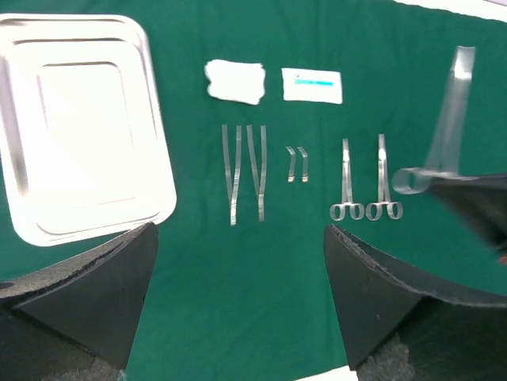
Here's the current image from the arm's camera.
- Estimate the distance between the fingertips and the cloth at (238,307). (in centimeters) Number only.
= 30.6
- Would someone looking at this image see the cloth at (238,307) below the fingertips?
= yes
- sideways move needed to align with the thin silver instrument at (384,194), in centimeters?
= 21.8 right
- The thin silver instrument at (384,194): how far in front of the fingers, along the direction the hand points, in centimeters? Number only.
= 24.2
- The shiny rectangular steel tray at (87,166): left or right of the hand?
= left
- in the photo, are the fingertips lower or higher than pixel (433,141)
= lower
